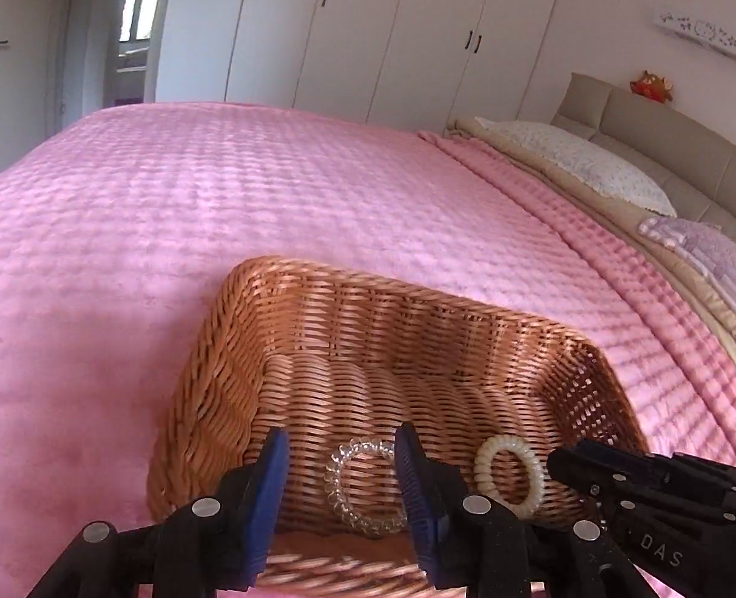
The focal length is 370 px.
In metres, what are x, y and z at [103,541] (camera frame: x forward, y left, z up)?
(0.049, 0.053, -0.047)

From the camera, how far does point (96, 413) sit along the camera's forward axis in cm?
16.7

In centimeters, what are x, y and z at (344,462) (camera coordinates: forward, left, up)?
(18.0, 1.1, -8.4)

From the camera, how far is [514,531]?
0.063 m

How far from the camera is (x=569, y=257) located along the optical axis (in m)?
0.647

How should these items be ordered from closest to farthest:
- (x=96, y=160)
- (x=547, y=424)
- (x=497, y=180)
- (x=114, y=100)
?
(x=547, y=424), (x=96, y=160), (x=497, y=180), (x=114, y=100)

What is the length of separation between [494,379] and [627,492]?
161mm

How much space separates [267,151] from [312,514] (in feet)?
2.024

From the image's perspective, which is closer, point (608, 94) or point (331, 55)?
point (608, 94)

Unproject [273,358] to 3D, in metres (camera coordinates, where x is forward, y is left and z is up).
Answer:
(0.234, 0.061, -0.038)

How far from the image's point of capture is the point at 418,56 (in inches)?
67.49

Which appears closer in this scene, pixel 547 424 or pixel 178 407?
pixel 178 407

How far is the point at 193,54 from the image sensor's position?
4.468ft

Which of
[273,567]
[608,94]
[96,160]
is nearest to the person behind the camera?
[273,567]

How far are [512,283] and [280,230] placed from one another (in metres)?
0.289

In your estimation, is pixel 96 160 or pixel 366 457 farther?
pixel 96 160

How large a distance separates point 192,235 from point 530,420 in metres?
0.344

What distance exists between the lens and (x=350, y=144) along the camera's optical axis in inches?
32.25

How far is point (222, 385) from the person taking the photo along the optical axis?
0.161 meters

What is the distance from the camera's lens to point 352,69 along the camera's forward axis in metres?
1.681

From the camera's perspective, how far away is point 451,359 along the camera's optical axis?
10.39 inches

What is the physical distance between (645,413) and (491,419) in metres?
0.250

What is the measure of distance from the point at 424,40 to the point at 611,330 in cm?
188.1
